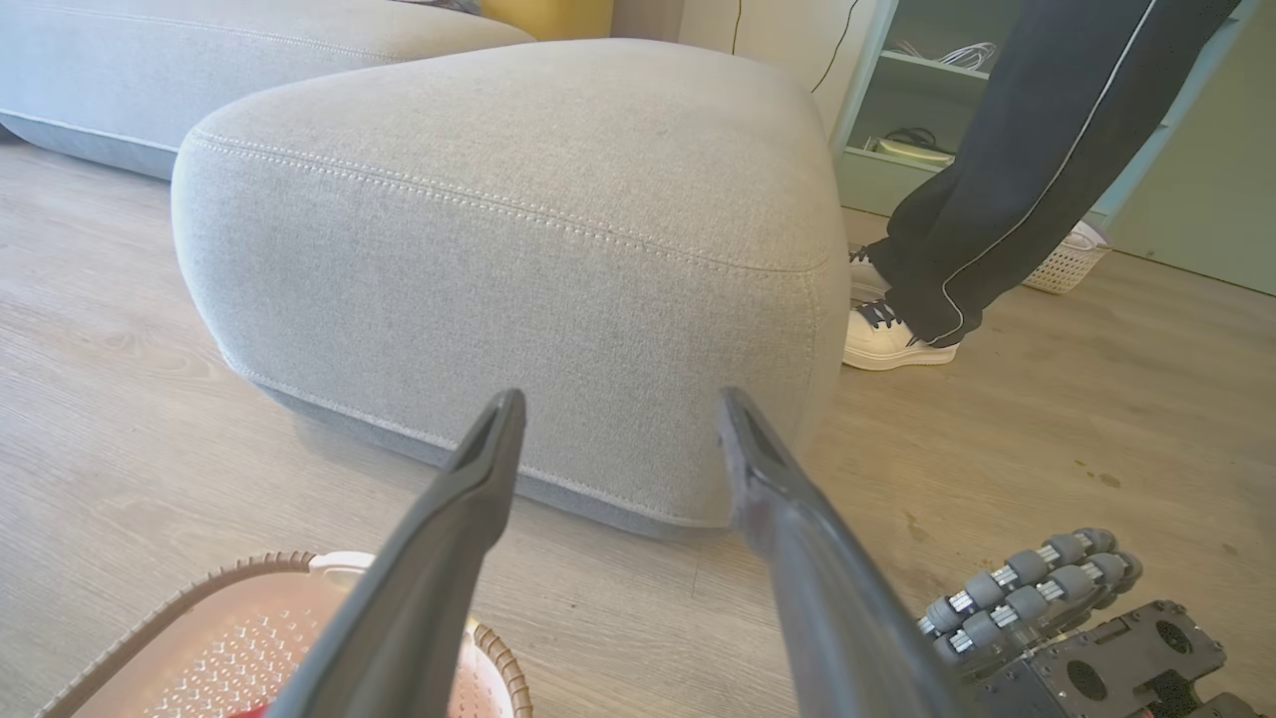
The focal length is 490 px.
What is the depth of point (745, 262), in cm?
31.1
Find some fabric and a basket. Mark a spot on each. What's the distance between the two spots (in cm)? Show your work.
Fabric: pixel (1079, 96), depth ≈ 52.5 cm
Basket: pixel (1083, 247), depth ≈ 117.4 cm
Gap across the image ≈ 61.7 cm
Depth gap = 117.4 - 52.5 = 64.9 cm
Total distance = √(gap across the image² + depth gap²) = √(61.7² + 64.9²) = 89.5 cm
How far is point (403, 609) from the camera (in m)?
0.06
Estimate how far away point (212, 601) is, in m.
0.28
